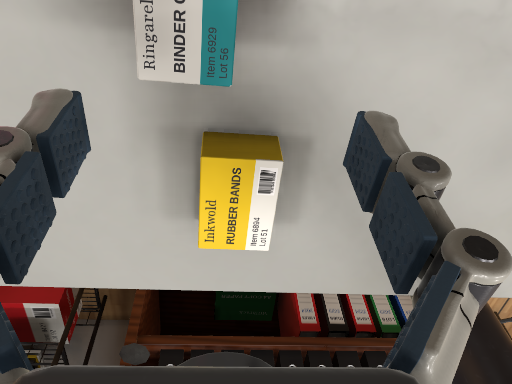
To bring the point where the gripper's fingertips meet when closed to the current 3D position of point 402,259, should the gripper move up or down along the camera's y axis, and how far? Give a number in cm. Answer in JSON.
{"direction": "down", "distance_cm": 3.4}

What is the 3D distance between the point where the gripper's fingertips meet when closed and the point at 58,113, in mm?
50

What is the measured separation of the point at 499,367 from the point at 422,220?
2.083 ft

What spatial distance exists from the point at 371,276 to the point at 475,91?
0.687 ft

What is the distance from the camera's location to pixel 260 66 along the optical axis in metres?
0.300

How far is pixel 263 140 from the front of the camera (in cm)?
32.4

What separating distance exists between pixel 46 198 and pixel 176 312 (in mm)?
1541

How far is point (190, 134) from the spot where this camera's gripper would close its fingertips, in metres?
0.197

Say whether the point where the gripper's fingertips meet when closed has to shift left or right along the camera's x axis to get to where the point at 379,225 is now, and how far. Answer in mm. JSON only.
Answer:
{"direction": "right", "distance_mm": 47}

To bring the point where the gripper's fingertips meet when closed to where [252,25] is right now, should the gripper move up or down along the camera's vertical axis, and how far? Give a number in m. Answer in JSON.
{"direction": "up", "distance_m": 0.096}

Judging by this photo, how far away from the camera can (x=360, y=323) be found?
120.6cm

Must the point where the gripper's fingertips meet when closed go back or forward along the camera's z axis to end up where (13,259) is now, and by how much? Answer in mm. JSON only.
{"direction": "back", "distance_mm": 42}

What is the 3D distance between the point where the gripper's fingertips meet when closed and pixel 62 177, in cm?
5.0

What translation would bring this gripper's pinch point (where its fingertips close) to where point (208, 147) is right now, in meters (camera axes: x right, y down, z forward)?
(-0.024, -0.016, 0.168)

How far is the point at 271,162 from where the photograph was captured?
11.86 inches

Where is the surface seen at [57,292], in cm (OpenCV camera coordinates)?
(-61.1, 31.0, 128.2)

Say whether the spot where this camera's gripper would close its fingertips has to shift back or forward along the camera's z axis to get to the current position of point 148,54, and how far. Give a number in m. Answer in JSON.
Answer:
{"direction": "forward", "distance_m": 0.073}

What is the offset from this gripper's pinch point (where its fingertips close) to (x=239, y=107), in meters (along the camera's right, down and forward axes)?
(-0.001, -0.048, 0.179)

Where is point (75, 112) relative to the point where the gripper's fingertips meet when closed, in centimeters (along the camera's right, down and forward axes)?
(-4.4, -0.7, -1.1)

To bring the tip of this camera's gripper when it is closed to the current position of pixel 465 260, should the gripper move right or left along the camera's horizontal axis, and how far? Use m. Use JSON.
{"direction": "right", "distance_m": 0.057}
